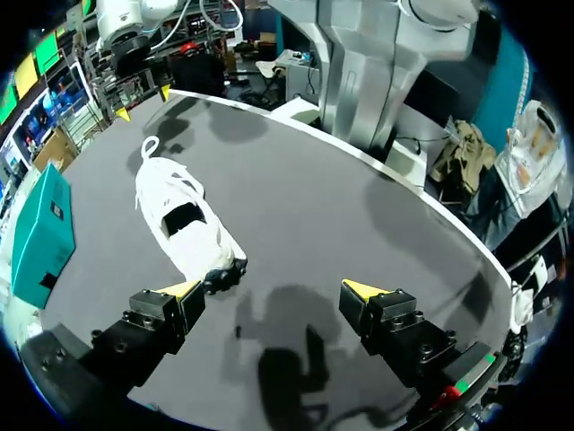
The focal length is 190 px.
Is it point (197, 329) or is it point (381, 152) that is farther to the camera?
point (381, 152)

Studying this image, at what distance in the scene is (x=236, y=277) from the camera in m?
0.246

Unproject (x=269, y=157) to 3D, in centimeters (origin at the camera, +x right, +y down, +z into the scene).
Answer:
(-2.1, -11.6, 38.0)

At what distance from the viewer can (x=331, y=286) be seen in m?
0.244

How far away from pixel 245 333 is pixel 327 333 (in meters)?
0.109

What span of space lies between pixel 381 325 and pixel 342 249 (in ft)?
0.718

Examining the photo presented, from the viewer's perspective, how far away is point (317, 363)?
187 mm

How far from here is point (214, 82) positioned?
1913 mm

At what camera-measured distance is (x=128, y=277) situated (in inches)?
9.37

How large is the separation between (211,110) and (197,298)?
578 mm

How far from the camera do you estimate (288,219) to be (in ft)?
0.990

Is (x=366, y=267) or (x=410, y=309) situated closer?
(x=410, y=309)

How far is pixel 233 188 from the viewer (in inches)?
13.24

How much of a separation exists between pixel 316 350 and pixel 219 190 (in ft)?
0.993

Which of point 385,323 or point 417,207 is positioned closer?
point 385,323

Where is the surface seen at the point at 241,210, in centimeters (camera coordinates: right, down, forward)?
(-6.2, -0.5, 31.0)

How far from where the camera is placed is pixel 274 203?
1.044ft
